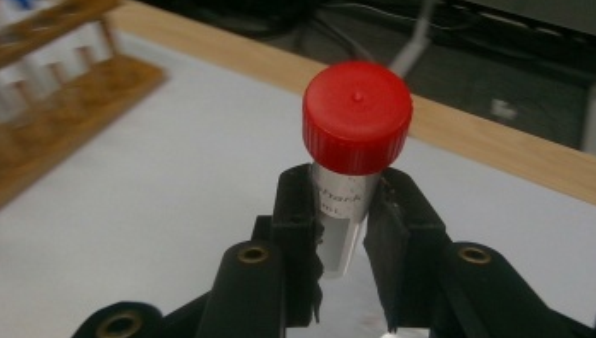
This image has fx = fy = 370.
[request] Is pixel column 555, row 186 out past 200 mm from the camera? Return a boolean.
[reply] True
[request] Based on this photo, what's the distance between pixel column 231, row 151 and the red cap at column 357, row 118, in mm?
[reply] Around 287 mm
[request] which one is more distant pixel column 588, row 55 or the red cap at column 357, row 118
[reply] Pixel column 588, row 55
[request] Pixel column 528, row 125 or pixel column 231, row 151, which one's closer?
[reply] Pixel column 231, row 151
